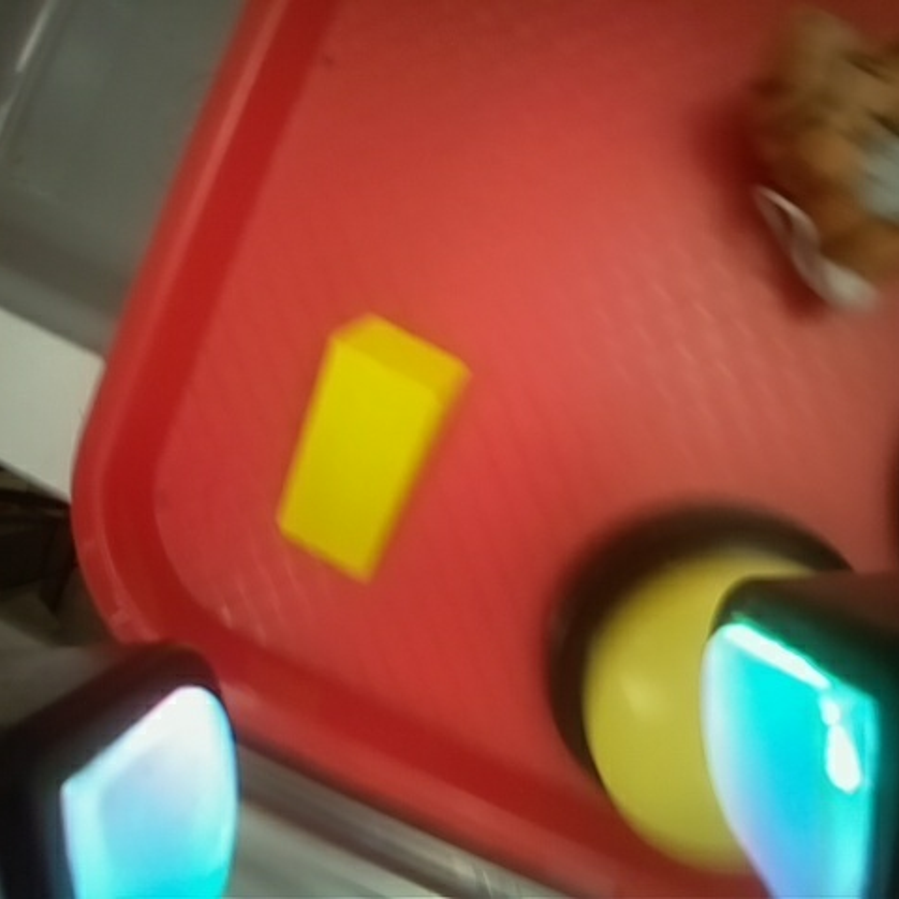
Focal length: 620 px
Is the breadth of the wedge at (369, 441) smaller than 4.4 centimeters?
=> yep
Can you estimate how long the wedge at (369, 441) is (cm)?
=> I'd guess 6.5 centimeters.
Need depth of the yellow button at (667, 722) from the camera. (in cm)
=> I'd say 13.1 centimeters.
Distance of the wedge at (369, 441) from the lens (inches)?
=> I'd estimate 6.0 inches.
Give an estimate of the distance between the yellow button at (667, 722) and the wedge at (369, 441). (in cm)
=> It comes to 9.3 centimeters.
